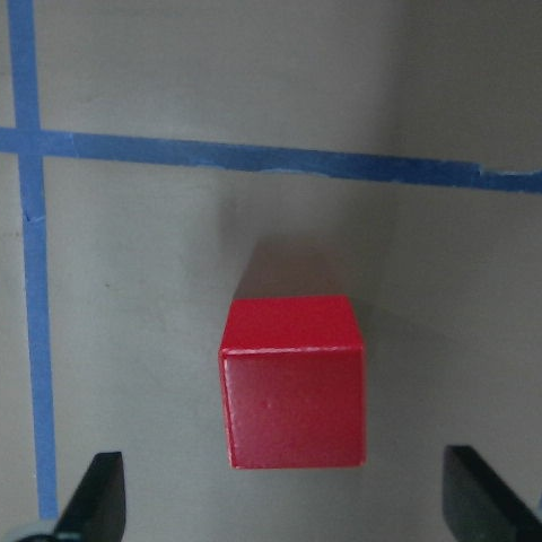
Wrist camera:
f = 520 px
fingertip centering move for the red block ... 0.5cm to the right, 3.0cm up
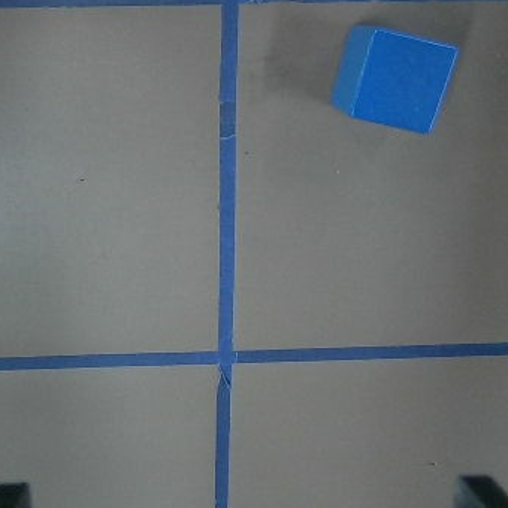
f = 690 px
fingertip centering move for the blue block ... 10.1cm to the right, 12.6cm up
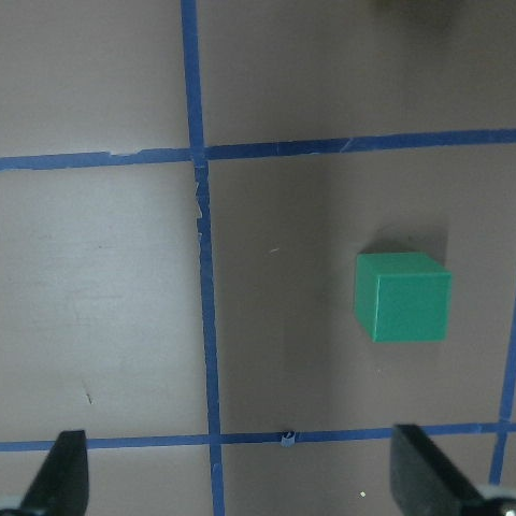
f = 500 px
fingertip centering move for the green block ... 12.2cm to the right, 2.0cm up
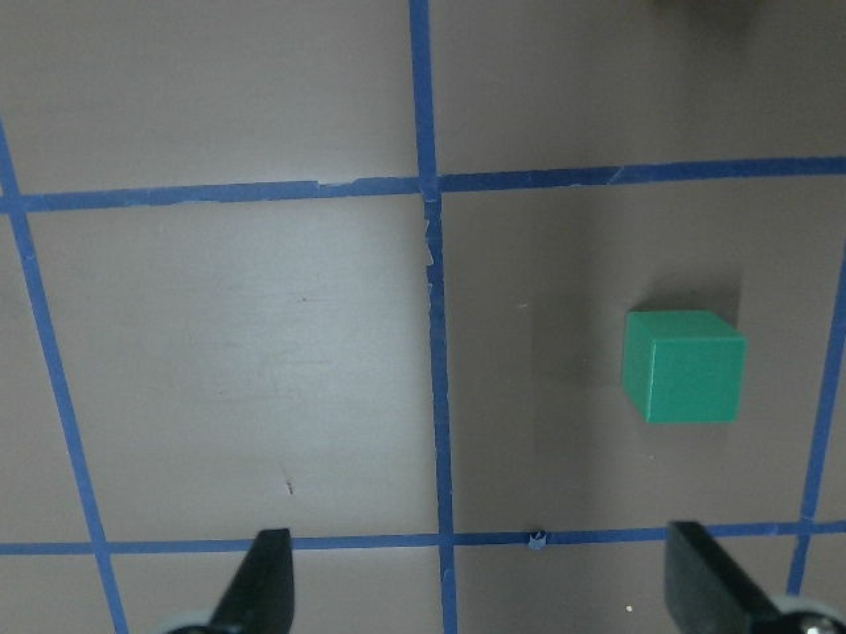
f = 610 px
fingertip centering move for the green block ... 12.2cm to the right, 2.0cm up
